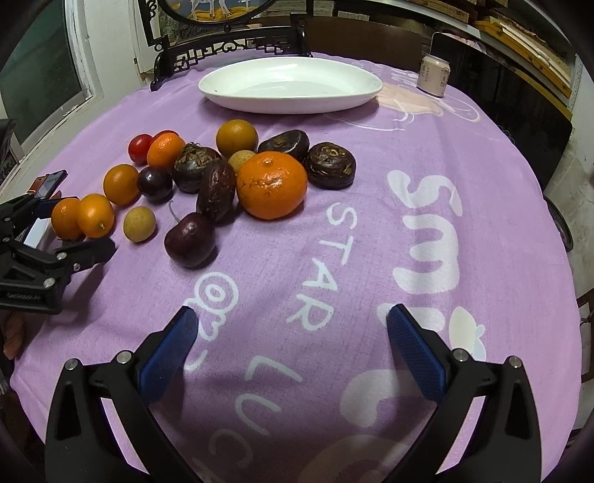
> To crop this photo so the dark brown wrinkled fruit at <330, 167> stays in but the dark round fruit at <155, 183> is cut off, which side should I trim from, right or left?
left
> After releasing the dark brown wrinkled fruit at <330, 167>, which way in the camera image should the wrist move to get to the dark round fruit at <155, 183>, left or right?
left
